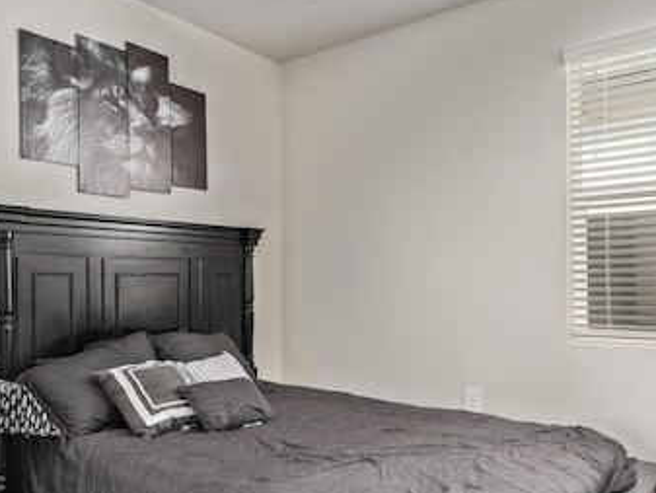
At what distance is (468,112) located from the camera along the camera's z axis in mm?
3636

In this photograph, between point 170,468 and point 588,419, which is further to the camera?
point 588,419

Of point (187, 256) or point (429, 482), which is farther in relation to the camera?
point (187, 256)

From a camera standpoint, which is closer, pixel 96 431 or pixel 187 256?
pixel 96 431

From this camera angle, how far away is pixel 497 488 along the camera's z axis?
1.81 metres

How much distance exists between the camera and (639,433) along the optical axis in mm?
3078

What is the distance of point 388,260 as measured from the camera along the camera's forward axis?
3.91 meters

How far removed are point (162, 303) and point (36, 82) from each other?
1.29m

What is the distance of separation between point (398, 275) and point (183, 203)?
1405 mm

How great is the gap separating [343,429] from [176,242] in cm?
153

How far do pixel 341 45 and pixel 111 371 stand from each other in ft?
8.89

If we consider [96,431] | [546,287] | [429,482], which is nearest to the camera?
[429,482]

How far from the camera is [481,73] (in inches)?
142

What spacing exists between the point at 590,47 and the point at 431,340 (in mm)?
1780

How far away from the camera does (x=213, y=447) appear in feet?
7.13

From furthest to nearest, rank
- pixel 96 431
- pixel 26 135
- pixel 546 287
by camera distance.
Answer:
pixel 546 287 → pixel 26 135 → pixel 96 431

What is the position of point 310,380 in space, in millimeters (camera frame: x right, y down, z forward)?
(-132, 941, 4218)

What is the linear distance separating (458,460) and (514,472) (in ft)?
0.60

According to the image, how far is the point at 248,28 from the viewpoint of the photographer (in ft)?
12.6

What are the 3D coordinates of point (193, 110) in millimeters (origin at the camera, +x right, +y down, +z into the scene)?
(-838, -840, 3721)

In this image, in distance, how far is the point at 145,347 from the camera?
289 cm

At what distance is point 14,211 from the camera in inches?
101

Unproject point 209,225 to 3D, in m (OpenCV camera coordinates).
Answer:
(-0.75, -0.13, 3.73)
